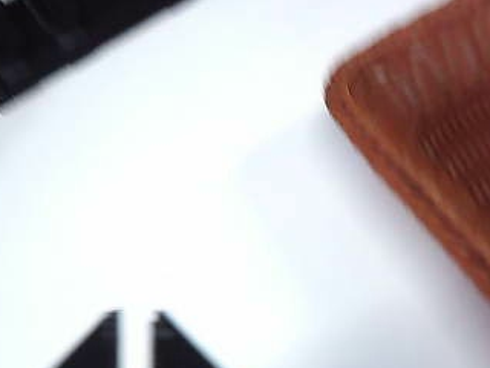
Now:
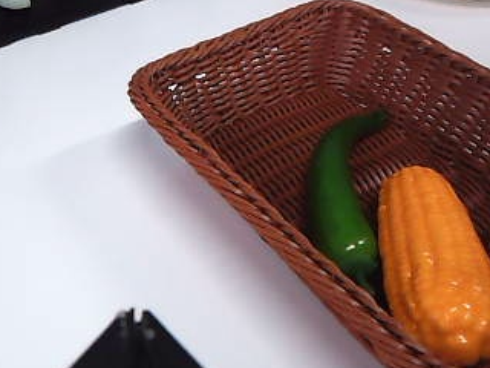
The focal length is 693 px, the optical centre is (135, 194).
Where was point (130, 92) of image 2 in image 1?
[328, 102]
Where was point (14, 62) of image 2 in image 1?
[199, 23]
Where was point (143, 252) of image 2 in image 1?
[352, 282]
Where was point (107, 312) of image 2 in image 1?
[314, 360]
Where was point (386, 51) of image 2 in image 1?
out of view
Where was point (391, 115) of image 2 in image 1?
out of view
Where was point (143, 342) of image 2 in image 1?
on the gripper
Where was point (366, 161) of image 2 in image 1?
out of view
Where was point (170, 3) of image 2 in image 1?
out of view
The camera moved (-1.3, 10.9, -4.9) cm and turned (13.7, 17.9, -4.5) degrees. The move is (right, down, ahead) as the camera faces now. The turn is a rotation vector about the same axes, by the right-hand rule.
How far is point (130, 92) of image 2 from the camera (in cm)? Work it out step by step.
Same point in image 1: (328, 102)
Lens distortion: small
Without the rotation = (328, 102) rotated by (-13.7, -17.9, 4.5) degrees = (106, 276)
Disparity in y = 276 - 92 = 184 px
Pixels from centre = 276 - 194 = 82 px
Depth = (focal length * move down - pixels from centre * move ahead) / disparity = (693 * 10.9 - 82 * (-4.9)) / 184 = (7553.7 - (-401.8)) / 184 = 7955.5 / 184 = 43.2 cm
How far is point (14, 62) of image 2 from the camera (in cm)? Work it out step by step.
Same point in image 1: (199, 23)
Lens distortion: small
Without the rotation = (199, 23) rotated by (-13.7, -17.9, 4.5) degrees = (-13, 189)
Disparity in y = 189 - 62 = 127 px
Pixels from centre = 189 - 194 = -5 px
Depth = (focal length * move down - pixels from centre * move ahead) / disparity = (693 * 10.9 - (-5) * (-4.9)) / 127 = (7553.7 - 24.5) / 127 = 7529.2 / 127 = 59.3 cm
